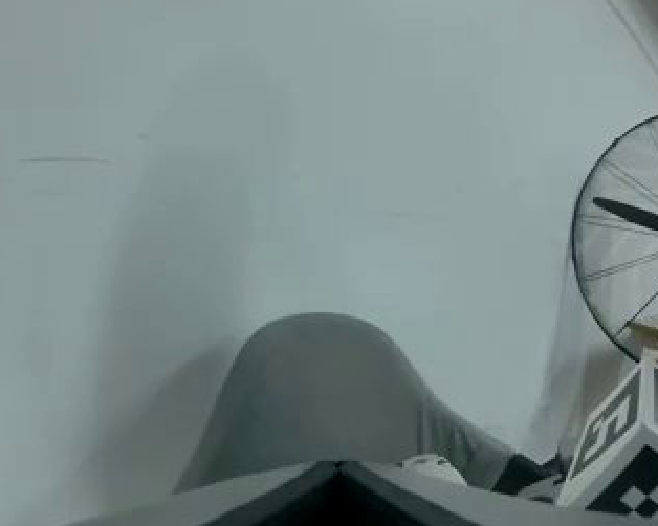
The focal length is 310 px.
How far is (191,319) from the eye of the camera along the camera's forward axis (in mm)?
469

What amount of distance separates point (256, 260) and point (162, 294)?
156mm

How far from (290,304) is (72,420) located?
420mm

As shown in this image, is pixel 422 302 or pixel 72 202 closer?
pixel 72 202

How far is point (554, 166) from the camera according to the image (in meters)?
0.792

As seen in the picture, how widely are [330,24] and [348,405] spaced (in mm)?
657

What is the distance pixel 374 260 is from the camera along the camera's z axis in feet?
1.919

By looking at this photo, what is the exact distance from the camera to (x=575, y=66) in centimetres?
81.6

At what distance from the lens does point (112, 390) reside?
42.1cm

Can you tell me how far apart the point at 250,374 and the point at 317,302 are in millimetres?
187

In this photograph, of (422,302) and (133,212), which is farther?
(422,302)

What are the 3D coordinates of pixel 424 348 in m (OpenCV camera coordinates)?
(0.206, 0.182, 0.644)

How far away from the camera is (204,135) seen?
0.457 meters

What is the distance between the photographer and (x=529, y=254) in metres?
0.767

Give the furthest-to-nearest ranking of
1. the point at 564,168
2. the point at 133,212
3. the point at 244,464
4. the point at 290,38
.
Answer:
1. the point at 564,168
2. the point at 290,38
3. the point at 133,212
4. the point at 244,464

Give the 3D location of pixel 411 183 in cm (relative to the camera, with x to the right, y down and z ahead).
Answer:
(15.9, -15.7, 60.3)

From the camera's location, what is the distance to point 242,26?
0.457 metres

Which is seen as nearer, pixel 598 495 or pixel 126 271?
pixel 598 495

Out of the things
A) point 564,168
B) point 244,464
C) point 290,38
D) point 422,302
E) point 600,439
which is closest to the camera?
point 600,439

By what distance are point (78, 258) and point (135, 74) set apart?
286 millimetres

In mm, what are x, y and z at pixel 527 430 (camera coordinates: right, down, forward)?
(664, 543, 852)

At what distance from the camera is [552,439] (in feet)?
3.068

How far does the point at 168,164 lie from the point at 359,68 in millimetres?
369
